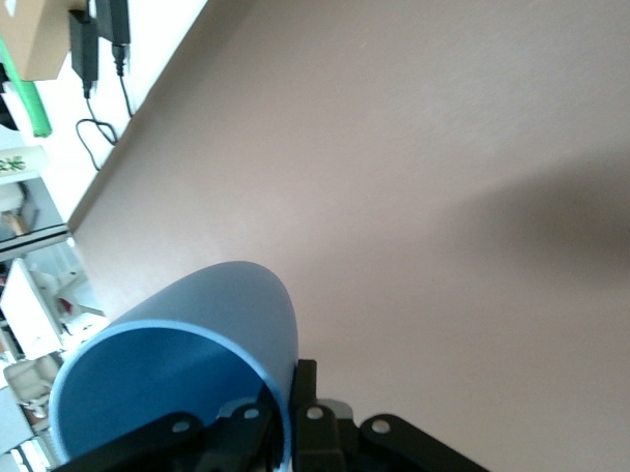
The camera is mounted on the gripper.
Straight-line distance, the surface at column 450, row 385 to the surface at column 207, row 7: 52.2 cm.
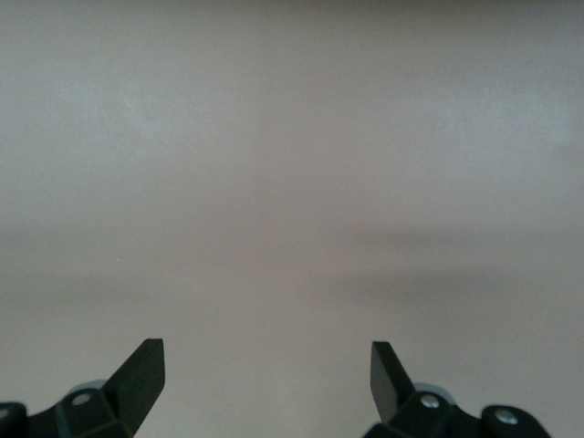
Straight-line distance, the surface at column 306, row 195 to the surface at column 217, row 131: 16.8 cm.
